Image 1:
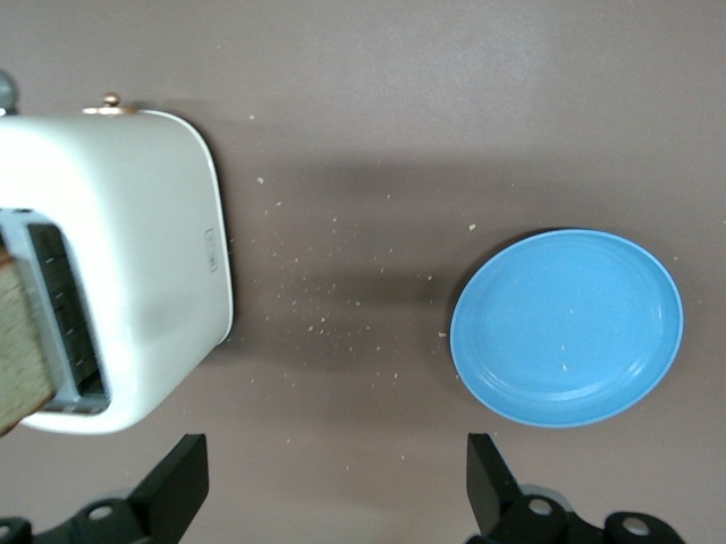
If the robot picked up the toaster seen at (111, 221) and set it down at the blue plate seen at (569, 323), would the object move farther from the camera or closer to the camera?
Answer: Farther.
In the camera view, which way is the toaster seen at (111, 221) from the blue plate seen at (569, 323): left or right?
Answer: Left.
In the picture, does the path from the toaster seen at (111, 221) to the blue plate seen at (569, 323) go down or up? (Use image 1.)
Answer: Down.
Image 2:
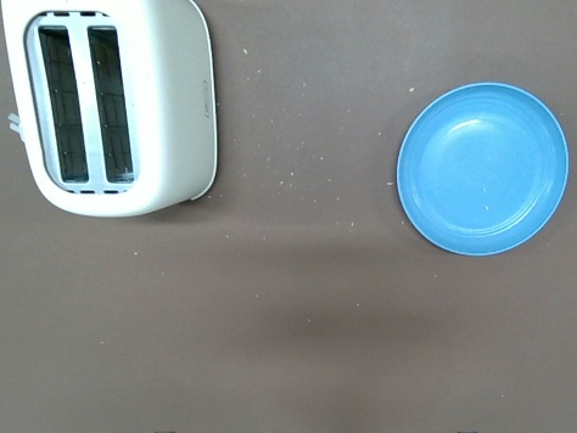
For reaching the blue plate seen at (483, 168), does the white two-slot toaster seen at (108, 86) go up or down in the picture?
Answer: Down.
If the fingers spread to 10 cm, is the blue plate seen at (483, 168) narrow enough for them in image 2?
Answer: No.
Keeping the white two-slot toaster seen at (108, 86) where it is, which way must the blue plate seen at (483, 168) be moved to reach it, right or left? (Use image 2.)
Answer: Left.
